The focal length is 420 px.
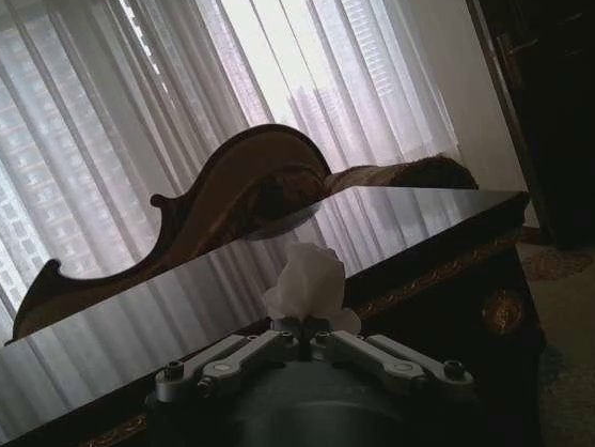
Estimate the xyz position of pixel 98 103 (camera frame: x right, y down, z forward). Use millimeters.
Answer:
(-1157, -702, 2376)

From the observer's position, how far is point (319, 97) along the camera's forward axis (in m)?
2.679

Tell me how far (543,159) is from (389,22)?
1429mm

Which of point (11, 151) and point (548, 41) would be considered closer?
point (548, 41)

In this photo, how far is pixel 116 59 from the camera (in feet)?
7.831

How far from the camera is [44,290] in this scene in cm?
183.4

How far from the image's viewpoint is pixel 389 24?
2.749m

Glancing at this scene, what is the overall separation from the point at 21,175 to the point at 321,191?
1764 millimetres

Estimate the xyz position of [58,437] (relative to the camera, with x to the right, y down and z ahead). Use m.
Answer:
(-0.178, 0.160, 0.298)

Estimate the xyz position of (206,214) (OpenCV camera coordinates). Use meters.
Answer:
(-0.424, -0.043, 1.933)

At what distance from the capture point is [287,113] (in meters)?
2.648

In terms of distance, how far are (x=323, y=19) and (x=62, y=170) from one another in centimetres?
183.7

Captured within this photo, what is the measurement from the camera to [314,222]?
64.6cm

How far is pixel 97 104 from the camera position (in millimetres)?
2374

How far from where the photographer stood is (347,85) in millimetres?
2711

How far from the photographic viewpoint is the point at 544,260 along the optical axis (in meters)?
1.922

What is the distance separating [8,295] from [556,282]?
2.806 m

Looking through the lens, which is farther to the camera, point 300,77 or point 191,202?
point 300,77

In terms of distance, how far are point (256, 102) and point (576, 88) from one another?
1.648 metres

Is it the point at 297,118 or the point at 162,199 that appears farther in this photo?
the point at 297,118

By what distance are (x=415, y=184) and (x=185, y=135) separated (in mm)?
1698
